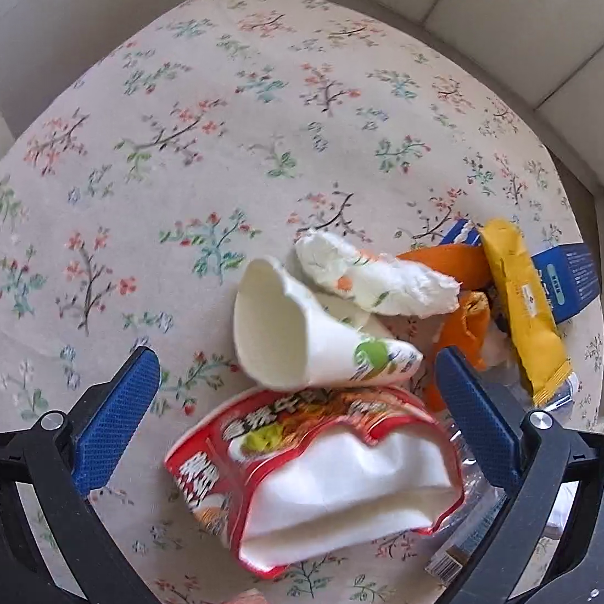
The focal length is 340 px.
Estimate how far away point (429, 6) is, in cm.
63.2
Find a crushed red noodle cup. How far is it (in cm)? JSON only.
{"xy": [327, 475], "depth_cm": 9.0}
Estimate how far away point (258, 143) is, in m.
0.219
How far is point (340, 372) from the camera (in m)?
0.114
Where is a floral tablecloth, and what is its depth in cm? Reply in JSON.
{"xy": [190, 145], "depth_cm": 20.7}
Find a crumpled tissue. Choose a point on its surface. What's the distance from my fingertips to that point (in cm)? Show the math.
Where the fingertips would meet: pixel (297, 345), depth ≈ 13.1 cm
Crumpled tissue: pixel (371, 272), depth ≈ 16.3 cm
Forward = object depth - fingertip depth = 16.3 - 13.1 = 3.2 cm
Right of the fingertips ≈ 3.6 cm
Down from the fingertips ≈ -2.7 cm
Straight-line distance = sqrt(forward^2 + right^2 + down^2) = sqrt(3.2^2 + 3.6^2 + (-2.7)^2) = 5.5 cm
